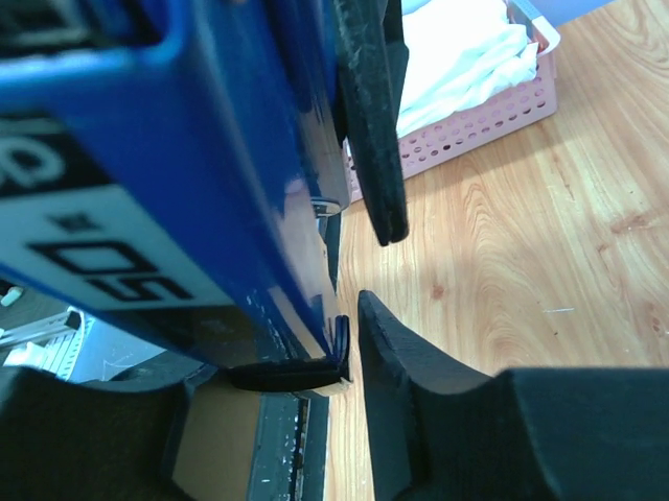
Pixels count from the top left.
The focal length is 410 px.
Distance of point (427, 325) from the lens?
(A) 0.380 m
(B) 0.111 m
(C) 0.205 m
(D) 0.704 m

A

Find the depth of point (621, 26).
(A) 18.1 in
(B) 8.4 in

A

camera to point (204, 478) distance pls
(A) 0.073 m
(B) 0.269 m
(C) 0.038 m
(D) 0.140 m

A

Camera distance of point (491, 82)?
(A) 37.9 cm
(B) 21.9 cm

A

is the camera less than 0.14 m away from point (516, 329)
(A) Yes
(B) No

B

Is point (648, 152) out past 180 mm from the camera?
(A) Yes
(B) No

A

